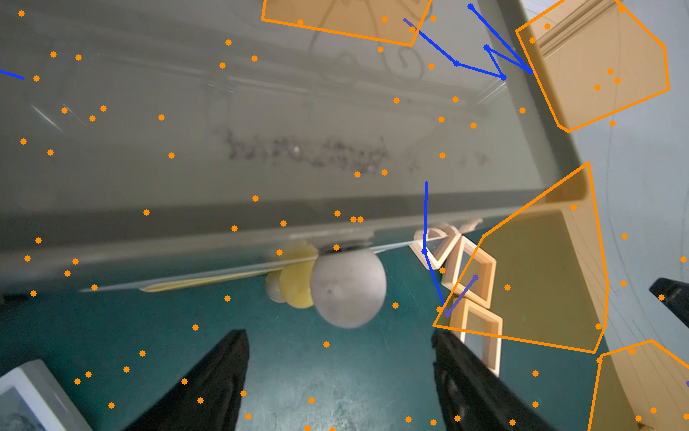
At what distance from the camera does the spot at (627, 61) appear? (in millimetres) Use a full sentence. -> From the viewpoint of this photo, the spot at (627, 61) is 446 millimetres away.
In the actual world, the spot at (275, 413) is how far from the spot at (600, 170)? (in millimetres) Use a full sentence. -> In the real scene, the spot at (275, 413) and the spot at (600, 170) are separated by 674 millimetres, point to point.
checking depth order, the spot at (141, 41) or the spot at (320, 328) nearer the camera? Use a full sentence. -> Weighing the spot at (141, 41) against the spot at (320, 328) for camera distance, the nearer is the spot at (141, 41).
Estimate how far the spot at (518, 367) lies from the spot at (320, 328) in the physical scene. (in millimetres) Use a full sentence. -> From the spot at (320, 328) to the spot at (518, 367) it is 297 millimetres.
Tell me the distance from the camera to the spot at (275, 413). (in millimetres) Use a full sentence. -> The spot at (275, 413) sits 214 millimetres from the camera.
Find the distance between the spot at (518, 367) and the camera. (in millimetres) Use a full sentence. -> The picture puts the spot at (518, 367) at a depth of 335 millimetres.
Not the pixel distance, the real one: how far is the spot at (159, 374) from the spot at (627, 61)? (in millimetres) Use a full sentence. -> From the spot at (159, 374) to the spot at (627, 61) it is 815 millimetres.
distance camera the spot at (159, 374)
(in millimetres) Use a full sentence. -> The distance from the camera to the spot at (159, 374) is 190 millimetres.
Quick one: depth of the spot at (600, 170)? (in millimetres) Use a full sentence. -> Measured from the camera, the spot at (600, 170) is 476 millimetres away.
